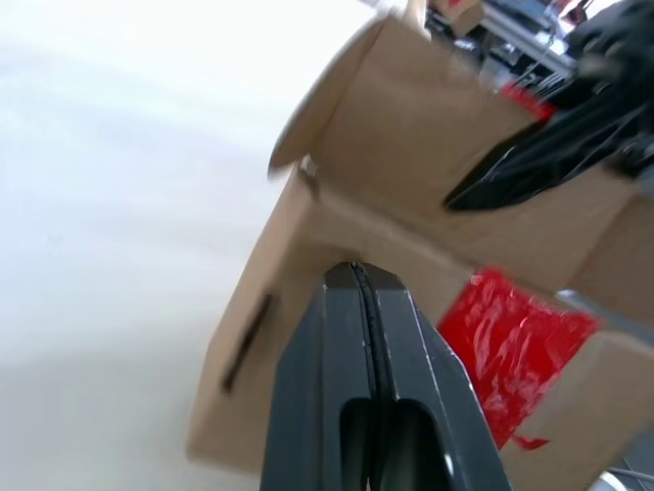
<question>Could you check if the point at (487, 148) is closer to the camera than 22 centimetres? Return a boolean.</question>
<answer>true</answer>
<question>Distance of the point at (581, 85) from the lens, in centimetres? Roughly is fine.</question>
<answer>approximately 15 centimetres</answer>
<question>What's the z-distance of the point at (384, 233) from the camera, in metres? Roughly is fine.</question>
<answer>approximately 0.10 metres</answer>
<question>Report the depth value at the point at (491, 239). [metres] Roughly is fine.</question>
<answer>approximately 0.16 metres</answer>
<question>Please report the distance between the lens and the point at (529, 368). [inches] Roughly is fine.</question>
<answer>approximately 4 inches</answer>
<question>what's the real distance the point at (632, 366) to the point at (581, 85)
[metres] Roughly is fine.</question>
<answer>approximately 0.10 metres</answer>
